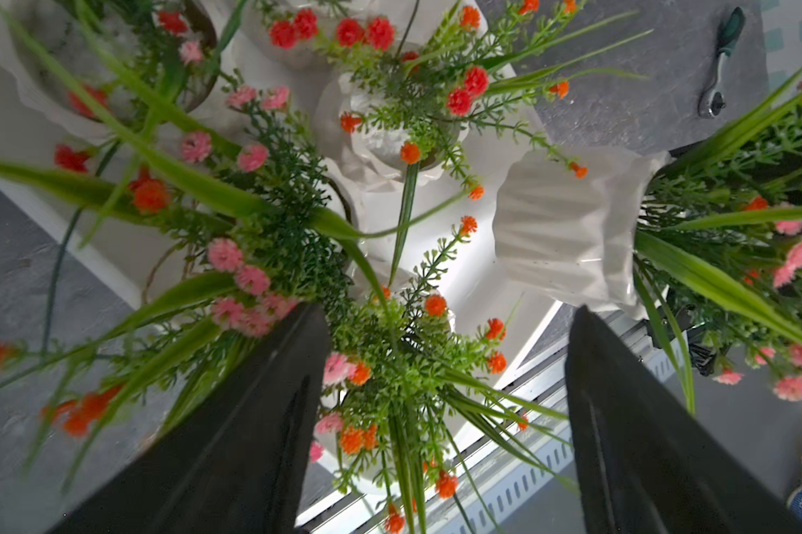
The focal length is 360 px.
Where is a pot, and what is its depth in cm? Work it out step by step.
Pixel: (566, 221)
Opposite edges: (496, 211), (634, 232)
Size in the image = sqrt((634 - 496)^2 + (232 - 211)^2) = 140 px
Real size: about 7.9 cm
Depth = focal length * real size / size in the image = 360 * 7.9 / 140 = 20.3 cm
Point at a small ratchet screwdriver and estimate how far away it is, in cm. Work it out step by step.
Pixel: (713, 102)
Opposite edges: (709, 117), (740, 7)
Size in the image = sqrt((740 - 709)^2 + (117 - 7)^2) = 114 px
Real size: about 16.8 cm
Depth = focal length * real size / size in the image = 360 * 16.8 / 114 = 53.1 cm
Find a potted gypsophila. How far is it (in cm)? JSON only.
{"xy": [731, 256], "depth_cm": 17.3}
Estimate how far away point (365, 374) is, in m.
0.16
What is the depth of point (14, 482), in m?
0.20
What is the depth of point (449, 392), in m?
0.20
